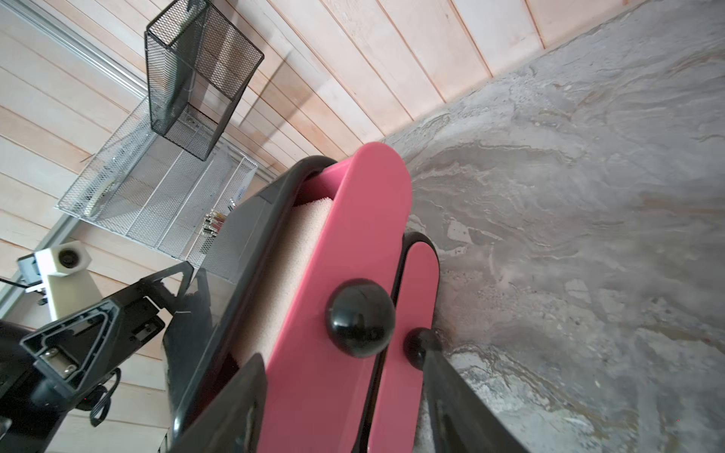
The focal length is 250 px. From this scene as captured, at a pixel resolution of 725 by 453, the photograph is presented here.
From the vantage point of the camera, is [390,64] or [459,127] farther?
[390,64]

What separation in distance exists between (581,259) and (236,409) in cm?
23.3

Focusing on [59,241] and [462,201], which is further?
[59,241]

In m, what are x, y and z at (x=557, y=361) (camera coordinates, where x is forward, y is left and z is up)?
(0.170, -0.141, -0.086)

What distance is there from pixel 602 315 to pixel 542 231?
0.070 metres

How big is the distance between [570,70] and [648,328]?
24.3 cm

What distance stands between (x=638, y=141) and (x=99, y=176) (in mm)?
864

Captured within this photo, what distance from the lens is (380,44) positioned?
418mm

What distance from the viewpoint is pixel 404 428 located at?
20.1 centimetres

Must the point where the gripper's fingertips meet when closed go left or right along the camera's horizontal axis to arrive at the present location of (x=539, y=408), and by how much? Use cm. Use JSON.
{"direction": "right", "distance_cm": 12.6}

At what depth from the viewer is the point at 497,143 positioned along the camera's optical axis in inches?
11.56

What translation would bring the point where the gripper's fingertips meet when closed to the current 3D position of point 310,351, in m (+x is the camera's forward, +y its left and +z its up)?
(0.011, 0.016, 0.001)

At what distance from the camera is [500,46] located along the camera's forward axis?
35.2 centimetres

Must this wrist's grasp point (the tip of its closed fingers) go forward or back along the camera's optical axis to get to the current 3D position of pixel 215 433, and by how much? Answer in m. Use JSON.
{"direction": "back", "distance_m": 0.031}

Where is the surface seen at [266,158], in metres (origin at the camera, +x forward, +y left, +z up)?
(0.829, 0.266, 0.198)

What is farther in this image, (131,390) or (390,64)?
(131,390)

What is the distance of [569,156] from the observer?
0.734 feet

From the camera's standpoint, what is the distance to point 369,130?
582 mm

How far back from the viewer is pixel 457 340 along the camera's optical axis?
22.7 centimetres

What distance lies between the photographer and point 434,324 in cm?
25.1

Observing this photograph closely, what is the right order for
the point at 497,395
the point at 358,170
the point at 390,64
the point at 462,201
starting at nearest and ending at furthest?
the point at 358,170 → the point at 497,395 → the point at 462,201 → the point at 390,64

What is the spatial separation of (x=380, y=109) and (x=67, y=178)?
77.0 centimetres

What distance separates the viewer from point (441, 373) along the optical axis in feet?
0.252

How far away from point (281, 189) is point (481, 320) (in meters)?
0.195

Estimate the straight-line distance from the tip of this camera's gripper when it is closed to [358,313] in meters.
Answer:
0.019

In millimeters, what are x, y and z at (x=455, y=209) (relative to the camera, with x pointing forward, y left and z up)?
(297, -127, 15)

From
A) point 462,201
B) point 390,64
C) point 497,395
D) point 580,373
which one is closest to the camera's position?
point 580,373
